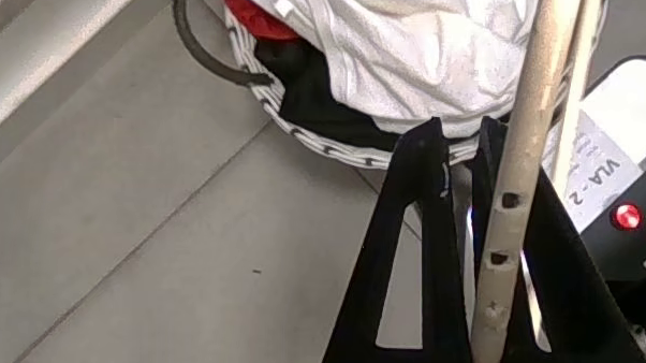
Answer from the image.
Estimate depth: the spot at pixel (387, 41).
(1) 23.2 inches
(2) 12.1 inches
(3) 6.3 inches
(1)
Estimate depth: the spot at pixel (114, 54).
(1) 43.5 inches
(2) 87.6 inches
(1)
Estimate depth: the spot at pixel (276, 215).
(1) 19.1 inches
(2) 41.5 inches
(2)
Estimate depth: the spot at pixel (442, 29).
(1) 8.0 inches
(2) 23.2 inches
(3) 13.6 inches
(2)
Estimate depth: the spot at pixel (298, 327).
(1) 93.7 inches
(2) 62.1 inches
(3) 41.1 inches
(3)
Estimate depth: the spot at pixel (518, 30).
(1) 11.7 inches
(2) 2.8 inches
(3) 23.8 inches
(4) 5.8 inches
(3)
